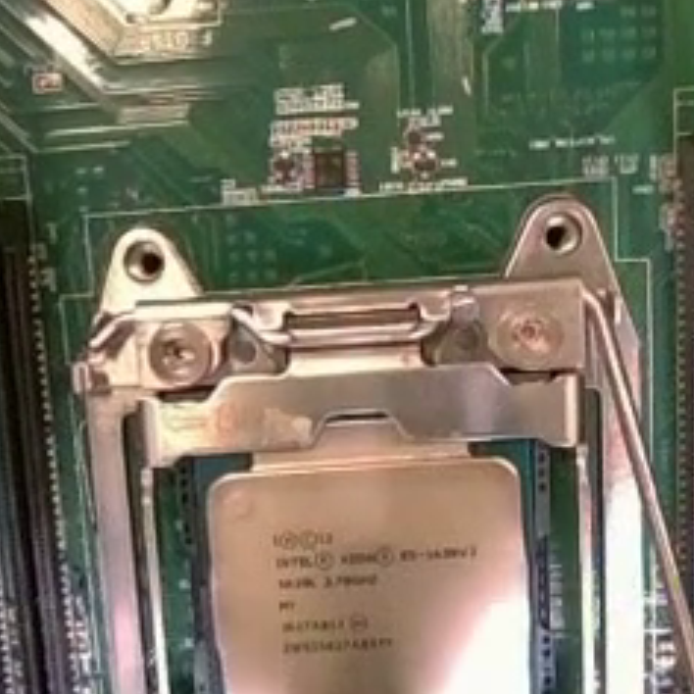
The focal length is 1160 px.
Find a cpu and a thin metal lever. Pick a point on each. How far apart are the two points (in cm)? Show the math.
Cpu: pixel (369, 601), depth ≈ 15.7 cm
Thin metal lever: pixel (683, 619), depth ≈ 16.0 cm
Difference in the image plane ≈ 4.4 cm
Depth difference = 16.0 - 15.7 = 0.3 cm
Total distance = sqrt(difference in the image plane^2 + depth difference^2) = sqrt(4.4^2 + 0.3^2) = 4.4 cm
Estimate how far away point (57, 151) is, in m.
0.158
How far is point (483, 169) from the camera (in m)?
0.154
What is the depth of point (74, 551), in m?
0.168
